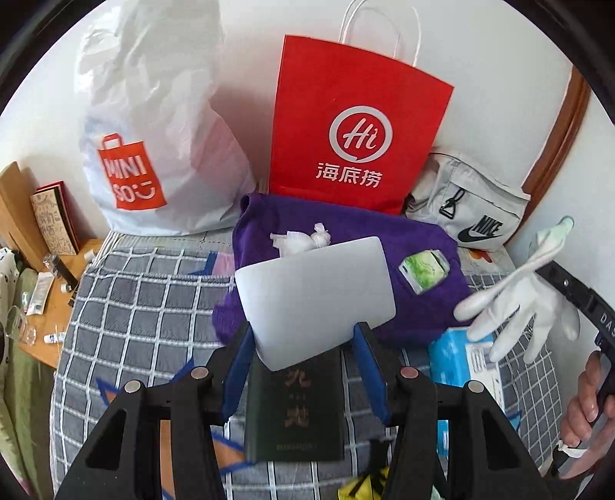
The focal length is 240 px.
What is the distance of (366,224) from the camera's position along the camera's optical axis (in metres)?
0.36

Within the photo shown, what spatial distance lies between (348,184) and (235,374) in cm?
31.4

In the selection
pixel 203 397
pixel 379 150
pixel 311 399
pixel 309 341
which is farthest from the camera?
pixel 379 150

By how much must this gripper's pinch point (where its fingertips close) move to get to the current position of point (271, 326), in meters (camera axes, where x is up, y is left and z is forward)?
(0.009, 0.014, -0.032)

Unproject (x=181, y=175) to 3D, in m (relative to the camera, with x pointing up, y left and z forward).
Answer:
(0.095, 0.127, 0.207)

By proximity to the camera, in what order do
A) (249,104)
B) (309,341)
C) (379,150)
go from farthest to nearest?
1. (249,104)
2. (379,150)
3. (309,341)

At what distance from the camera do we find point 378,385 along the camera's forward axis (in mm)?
72

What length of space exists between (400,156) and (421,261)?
15.8 cm

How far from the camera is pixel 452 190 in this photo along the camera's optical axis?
0.34 metres

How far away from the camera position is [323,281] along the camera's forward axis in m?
0.11

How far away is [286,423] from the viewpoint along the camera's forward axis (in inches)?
5.93

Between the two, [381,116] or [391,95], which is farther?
[381,116]

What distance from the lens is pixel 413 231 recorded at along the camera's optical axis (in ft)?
1.22

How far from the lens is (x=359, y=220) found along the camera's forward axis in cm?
35.8

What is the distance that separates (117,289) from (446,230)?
54.6cm

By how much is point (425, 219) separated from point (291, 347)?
38.8 cm

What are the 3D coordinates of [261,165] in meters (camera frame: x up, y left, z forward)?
(0.170, 0.072, 0.368)

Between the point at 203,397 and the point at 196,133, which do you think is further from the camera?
the point at 196,133

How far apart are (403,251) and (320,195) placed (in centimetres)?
16.0

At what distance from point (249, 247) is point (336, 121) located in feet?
0.63

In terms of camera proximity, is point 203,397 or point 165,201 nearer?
point 203,397

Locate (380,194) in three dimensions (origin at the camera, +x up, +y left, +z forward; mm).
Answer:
(114, -121, 345)

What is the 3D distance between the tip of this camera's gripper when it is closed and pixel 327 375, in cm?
7.6

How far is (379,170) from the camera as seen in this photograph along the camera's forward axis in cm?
31.1

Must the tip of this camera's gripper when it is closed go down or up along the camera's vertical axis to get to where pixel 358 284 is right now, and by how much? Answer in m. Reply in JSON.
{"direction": "up", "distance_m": 0.026}

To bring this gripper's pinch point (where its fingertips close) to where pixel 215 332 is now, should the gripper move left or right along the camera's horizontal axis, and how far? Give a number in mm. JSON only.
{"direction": "left", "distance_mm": 88}

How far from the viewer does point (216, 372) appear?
7.2 centimetres
